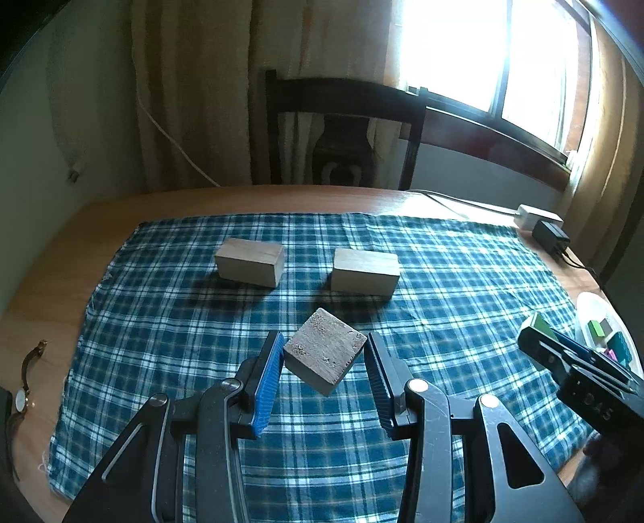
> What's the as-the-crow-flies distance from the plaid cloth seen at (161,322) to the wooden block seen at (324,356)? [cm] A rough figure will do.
16
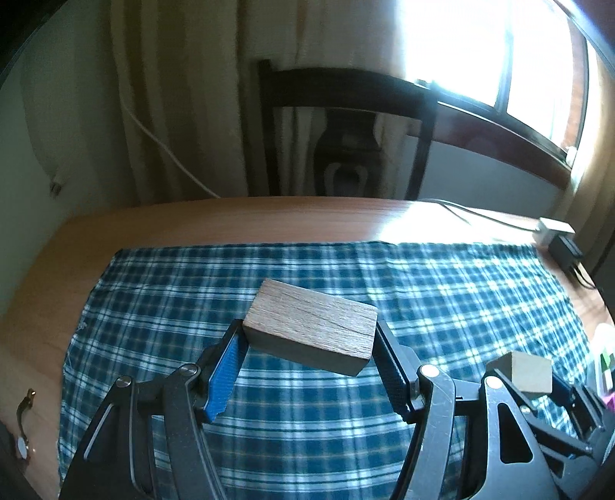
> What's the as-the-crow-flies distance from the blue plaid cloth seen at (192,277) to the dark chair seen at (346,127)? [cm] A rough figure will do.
44
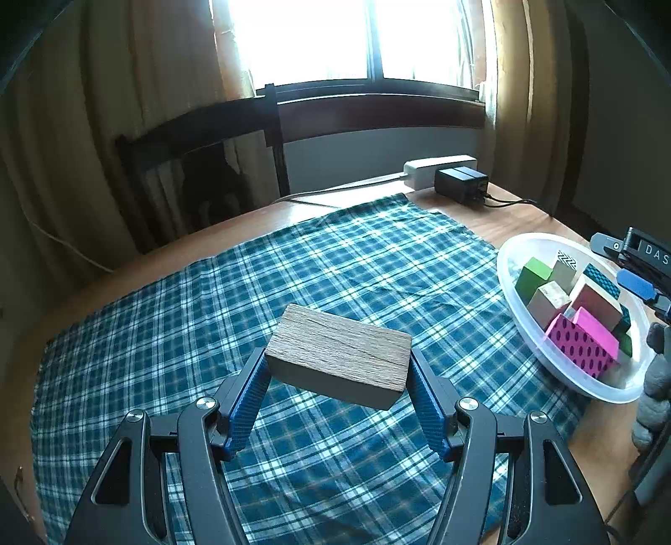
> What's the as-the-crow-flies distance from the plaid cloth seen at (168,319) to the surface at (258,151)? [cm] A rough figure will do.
46
